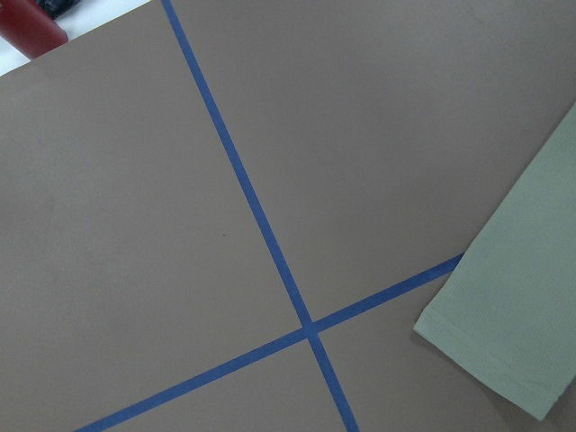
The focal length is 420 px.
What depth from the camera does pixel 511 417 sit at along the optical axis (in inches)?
13.00

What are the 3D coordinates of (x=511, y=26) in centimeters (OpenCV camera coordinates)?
(23.0, -19.8, 42.9)

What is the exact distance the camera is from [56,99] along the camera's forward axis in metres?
0.46

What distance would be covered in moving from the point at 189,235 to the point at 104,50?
0.25 meters

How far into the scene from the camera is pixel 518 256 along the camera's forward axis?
14.34 inches

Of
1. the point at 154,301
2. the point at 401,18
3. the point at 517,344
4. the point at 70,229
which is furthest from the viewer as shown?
the point at 401,18

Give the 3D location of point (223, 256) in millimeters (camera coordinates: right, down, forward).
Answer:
(-61, 35, 393)

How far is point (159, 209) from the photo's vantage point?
413mm

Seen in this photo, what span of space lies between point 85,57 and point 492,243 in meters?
0.47

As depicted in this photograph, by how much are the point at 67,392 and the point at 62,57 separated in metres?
0.36

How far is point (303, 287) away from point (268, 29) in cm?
28.5

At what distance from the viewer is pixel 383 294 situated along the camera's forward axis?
0.37 meters

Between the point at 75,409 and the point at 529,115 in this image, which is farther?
the point at 529,115

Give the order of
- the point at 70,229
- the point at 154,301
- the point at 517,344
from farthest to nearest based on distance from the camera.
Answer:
the point at 70,229 > the point at 154,301 > the point at 517,344

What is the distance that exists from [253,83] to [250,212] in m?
0.14

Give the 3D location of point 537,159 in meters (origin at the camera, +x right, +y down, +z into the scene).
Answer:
(0.231, -0.055, 0.388)

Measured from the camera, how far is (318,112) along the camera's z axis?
425 mm

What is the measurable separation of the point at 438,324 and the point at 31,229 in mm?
400

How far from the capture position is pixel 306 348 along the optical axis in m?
0.36

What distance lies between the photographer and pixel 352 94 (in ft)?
1.40

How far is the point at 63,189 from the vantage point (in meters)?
0.43

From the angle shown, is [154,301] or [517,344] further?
[154,301]
